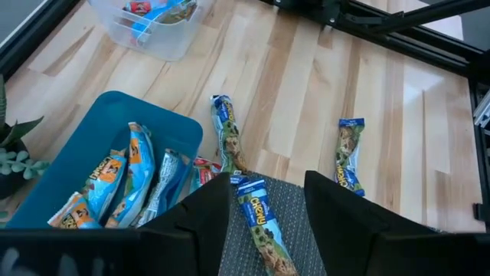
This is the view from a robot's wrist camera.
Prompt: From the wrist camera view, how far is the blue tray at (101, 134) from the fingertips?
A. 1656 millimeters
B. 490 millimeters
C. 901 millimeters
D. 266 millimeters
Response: D

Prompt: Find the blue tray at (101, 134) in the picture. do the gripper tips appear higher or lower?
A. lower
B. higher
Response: A

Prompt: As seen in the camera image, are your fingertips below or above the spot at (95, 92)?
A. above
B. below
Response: B

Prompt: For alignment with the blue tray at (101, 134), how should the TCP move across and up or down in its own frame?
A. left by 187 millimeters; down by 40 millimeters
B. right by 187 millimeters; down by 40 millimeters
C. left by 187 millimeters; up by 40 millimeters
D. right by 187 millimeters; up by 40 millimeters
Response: A

